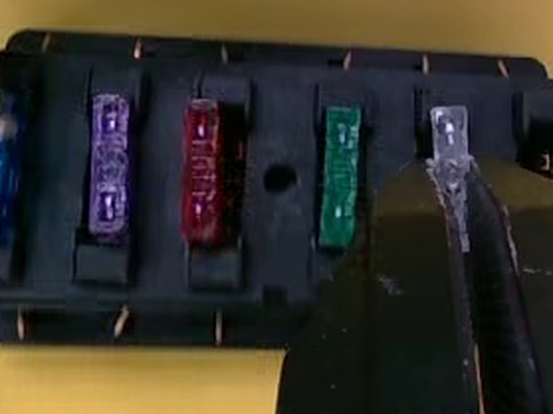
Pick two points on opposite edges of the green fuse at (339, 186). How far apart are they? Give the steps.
Actual size ≈ 2.2 cm
Opposite edges: (337, 250), (343, 106)
Apparent size = √((343 - 337)² + (250 - 106)²) = 144 px
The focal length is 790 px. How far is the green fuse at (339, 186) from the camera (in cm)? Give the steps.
Distance = focal length · actual size / apparent size = 790 · 2.2 / 144 = 12.1 cm
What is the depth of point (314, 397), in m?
0.062
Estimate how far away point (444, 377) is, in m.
0.061
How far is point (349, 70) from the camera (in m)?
0.123
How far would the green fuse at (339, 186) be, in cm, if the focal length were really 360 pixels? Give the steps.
Distance = focal length · actual size / apparent size = 360 · 2.2 / 144 = 5.5 cm
